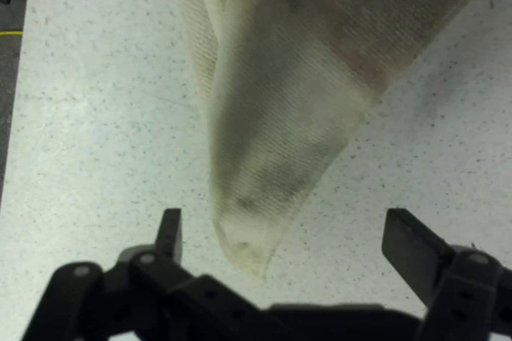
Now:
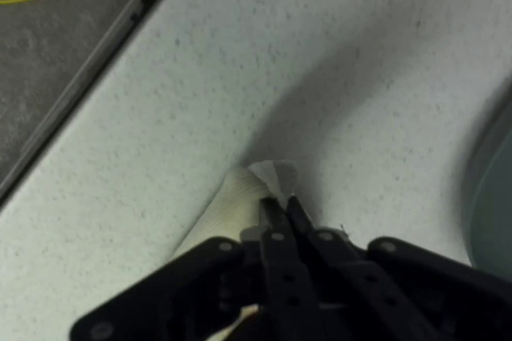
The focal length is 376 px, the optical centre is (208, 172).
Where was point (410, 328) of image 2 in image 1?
on the gripper
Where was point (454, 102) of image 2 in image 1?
out of view
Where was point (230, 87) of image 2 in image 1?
out of view
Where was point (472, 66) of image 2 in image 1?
out of view
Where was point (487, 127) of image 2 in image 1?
out of view
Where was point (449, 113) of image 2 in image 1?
out of view
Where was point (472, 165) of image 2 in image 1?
out of view
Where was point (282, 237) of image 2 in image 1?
on the gripper
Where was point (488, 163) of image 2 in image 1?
out of view
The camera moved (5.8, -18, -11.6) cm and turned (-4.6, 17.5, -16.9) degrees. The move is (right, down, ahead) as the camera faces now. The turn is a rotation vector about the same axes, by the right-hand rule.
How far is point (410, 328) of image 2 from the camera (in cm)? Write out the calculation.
Same point in image 1: it moves with the camera, so can't triangulate
Estimated depth ≈ 7.7 cm
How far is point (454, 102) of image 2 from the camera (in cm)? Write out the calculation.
Same point in image 1: out of view, so can't triangulate
Estimated depth ≈ 23.6 cm
